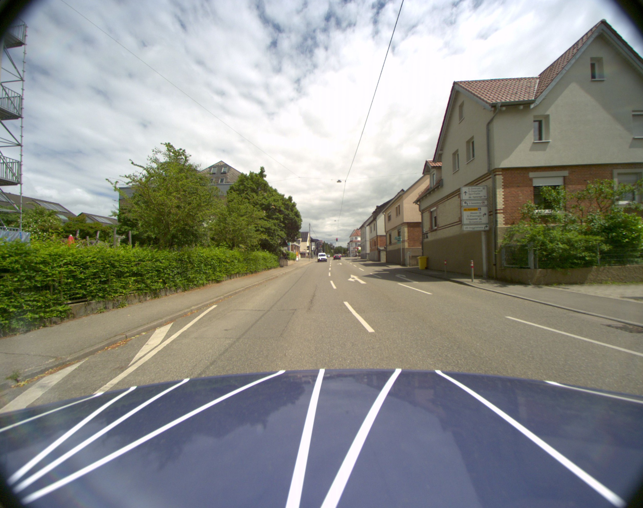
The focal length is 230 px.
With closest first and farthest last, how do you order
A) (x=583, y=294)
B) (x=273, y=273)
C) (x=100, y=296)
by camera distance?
(x=100, y=296) < (x=583, y=294) < (x=273, y=273)

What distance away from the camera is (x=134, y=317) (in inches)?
234

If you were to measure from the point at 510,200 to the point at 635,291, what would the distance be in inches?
204

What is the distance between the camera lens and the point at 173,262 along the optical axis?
864cm

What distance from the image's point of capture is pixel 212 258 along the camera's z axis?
1115 centimetres

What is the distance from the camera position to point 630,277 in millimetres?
8862

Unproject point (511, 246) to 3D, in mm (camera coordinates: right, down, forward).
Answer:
(8836, -468, 10591)

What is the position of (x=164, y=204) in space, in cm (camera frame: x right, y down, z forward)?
(-583, -191, 832)

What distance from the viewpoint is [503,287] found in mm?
9020

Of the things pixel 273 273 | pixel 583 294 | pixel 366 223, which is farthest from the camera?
pixel 366 223

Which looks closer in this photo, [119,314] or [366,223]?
[119,314]

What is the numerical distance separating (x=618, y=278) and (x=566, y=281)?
6.29 feet

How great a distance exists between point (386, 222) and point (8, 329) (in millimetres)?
33067

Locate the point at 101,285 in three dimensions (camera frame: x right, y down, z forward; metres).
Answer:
(-5.81, 0.75, 5.94)

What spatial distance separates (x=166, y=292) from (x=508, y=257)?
14.6m

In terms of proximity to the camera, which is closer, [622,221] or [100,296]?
[100,296]

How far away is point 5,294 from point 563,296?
45.0ft

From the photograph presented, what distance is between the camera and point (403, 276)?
1450 centimetres

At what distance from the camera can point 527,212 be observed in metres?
10.2

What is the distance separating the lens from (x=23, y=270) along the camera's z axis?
14.7 ft

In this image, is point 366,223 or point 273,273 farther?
point 366,223

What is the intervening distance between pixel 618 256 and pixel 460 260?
594cm

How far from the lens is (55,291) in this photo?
499cm
